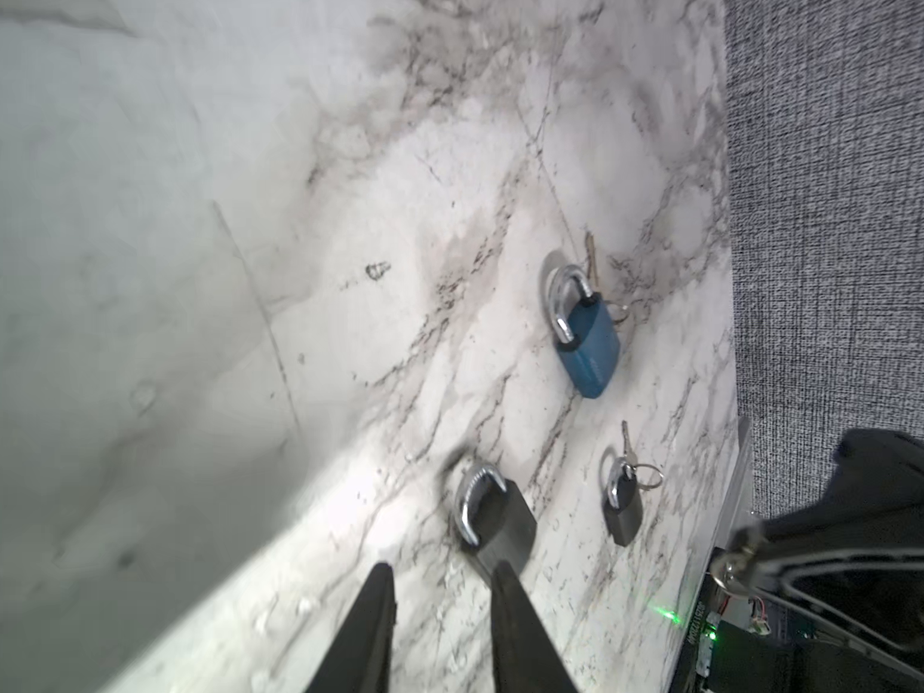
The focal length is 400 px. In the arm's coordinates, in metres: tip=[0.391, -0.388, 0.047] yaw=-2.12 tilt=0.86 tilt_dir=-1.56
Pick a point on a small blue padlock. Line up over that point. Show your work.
Small blue padlock: pixel (585, 330)
Spot straight below the gripper: (352, 535)
Error right in the image ≈ 0.118 m
Error up in the image ≈ 0.057 m
Image right, in the arm's axes = (cos(yaw), sin(yaw)) = (cos(-2.12), sin(-2.12)) = (-0.522, -0.853)
Image up, in the arm's axes = (-sin(yaw), cos(yaw)) = (0.853, -0.522)
Move = error right × image right + error up × image up = 0.118 × (-0.522, -0.853) + 0.057 × (0.853, -0.522) = (-0.013, -0.130) m
Goal = tip + move = (0.391, -0.388) + (-0.013, -0.130) = (0.378, -0.518) m
Length of the move = √((-0.013)² + (-0.130)²) = 0.131 m
Already lined up (within 0.02 m)? 0.131 ≥ 0.02, so no
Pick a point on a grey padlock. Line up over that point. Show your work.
Grey padlock: pixel (493, 512)
Spot straight below the gripper: (352, 535)
Error right in the image ≈ 0.058 m
Error up in the image ≈ -0.008 m, after correcting for the viewing angle (in raw pixels, the point is above the landing spot)
Image right, in the arm's axes = (cos(yaw), sin(yaw)) = (cos(-2.12), sin(-2.12)) = (-0.522, -0.853)
Image up, in the arm's axes = (-sin(yaw), cos(yaw)) = (0.853, -0.522)
Move = error right × image right + error up × image up = 0.058 × (-0.522, -0.853) + (-0.008) × (0.853, -0.522) = (-0.037, -0.045) m
Goal = tip + move = (0.391, -0.388) + (-0.037, -0.045) = (0.354, -0.433) m
Length of the move = √((-0.037)² + (-0.045)²) = 0.058 m
Already lined up (within 0.02 m)? 0.058 ≥ 0.02, so no
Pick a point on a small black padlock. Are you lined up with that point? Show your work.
Small black padlock: pixel (620, 494)
Spot straight below the gripper: (352, 535)
Error right in the image ≈ 0.185 m
Error up in the image ≈ -0.036 m, after correcting for the viewing angle (in raw pixels, the point is above the landing spot)
Image right, in the arm's axes = (cos(yaw), sin(yaw)) = (cos(-2.12), sin(-2.12)) = (-0.522, -0.853)
Image up, in the arm's axes = (-sin(yaw), cos(yaw)) = (0.853, -0.522)
Move = error right × image right + error up × image up = 0.185 × (-0.522, -0.853) + (-0.036) × (0.853, -0.522) = (-0.127, -0.139) m
Goal = tip + move = (0.391, -0.388) + (-0.127, -0.139) = (0.264, -0.527) m
Length of the move = √((-0.127)² + (-0.139)²) = 0.188 m
Lined up (within 0.02 m)? 0.188 ≥ 0.02, so no
